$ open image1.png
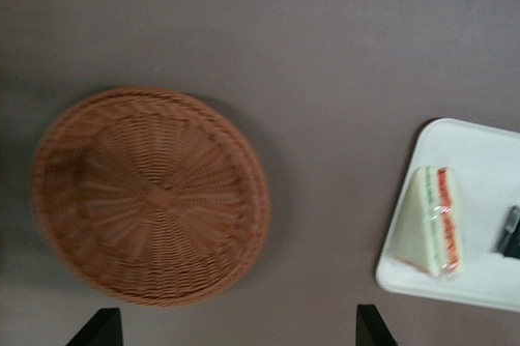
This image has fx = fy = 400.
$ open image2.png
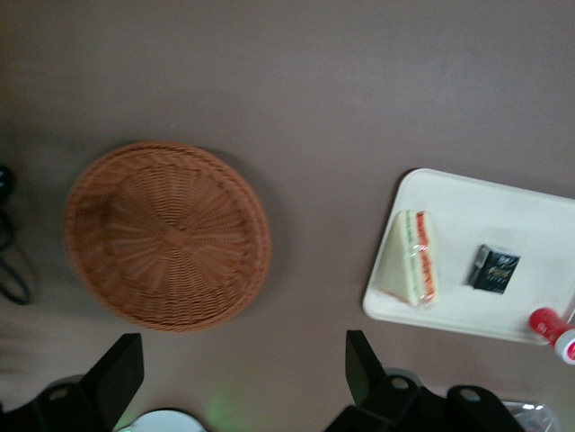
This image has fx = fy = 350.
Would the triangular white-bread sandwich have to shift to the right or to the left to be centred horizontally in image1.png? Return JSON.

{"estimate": "left"}

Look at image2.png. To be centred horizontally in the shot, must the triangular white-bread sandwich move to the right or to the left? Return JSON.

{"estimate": "left"}

